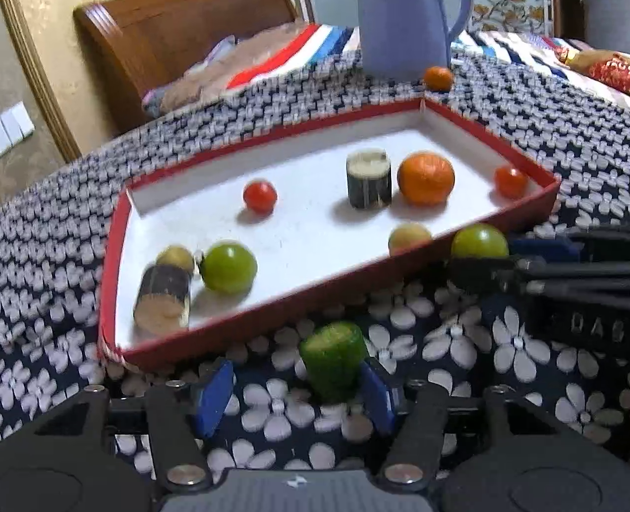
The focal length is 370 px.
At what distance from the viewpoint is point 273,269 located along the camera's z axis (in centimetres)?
24.8

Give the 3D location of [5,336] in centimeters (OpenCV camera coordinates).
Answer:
(-26.9, 6.7, 23.4)

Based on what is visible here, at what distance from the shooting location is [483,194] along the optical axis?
0.920ft

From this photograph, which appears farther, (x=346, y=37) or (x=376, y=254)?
(x=346, y=37)

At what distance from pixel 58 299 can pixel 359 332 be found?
0.248 meters

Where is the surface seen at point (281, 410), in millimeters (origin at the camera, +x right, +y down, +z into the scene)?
(-16, 76, 173)

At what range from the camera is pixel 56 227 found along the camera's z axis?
36.4 centimetres

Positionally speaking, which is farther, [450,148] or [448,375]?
[450,148]

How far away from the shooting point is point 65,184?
0.451 meters

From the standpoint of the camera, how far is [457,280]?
0.609ft

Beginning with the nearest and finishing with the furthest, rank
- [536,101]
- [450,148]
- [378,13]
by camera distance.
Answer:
[450,148] < [536,101] < [378,13]

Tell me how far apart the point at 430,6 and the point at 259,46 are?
1115 mm

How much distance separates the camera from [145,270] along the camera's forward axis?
21.6cm

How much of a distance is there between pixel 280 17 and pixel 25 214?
2242 mm

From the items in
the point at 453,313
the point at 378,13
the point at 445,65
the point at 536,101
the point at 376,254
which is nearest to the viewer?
the point at 453,313

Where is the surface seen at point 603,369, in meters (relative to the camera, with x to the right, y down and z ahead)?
(0.158, 0.058, 0.148)

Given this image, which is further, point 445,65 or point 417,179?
point 445,65

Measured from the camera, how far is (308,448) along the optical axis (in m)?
0.152

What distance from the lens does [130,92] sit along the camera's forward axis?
1.018m

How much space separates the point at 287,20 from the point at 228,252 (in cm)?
250.5

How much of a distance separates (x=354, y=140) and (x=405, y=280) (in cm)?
19.3

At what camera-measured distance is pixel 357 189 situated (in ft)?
0.889

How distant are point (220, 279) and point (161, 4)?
148.3 cm
